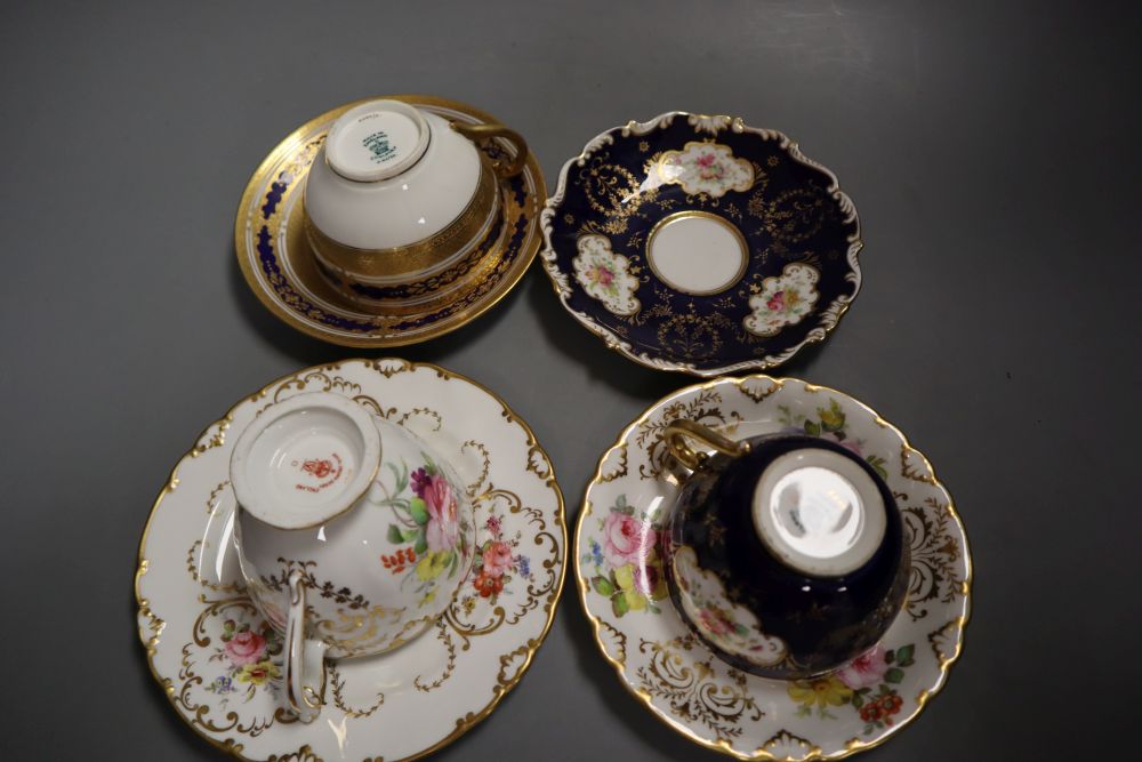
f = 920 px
more distant of the cobalt blue and gold saucer @ [700, 245] / the cobalt blue teacup @ [783, 551]:
cobalt blue and gold saucer
the cobalt blue and gold saucer @ [700, 245] span across (centimetres):
15.2
distance from camera to the white teacup with floral painting @ [344, 534] (centimetres):
29.0
distance from camera to the stacked saucer @ [389, 222] (centimetres):
38.9
the white teacup with floral painting @ [344, 534] aperture needed (centimetres):
10.3
the stacked saucer @ [389, 222]_width (centimetres):
13.8
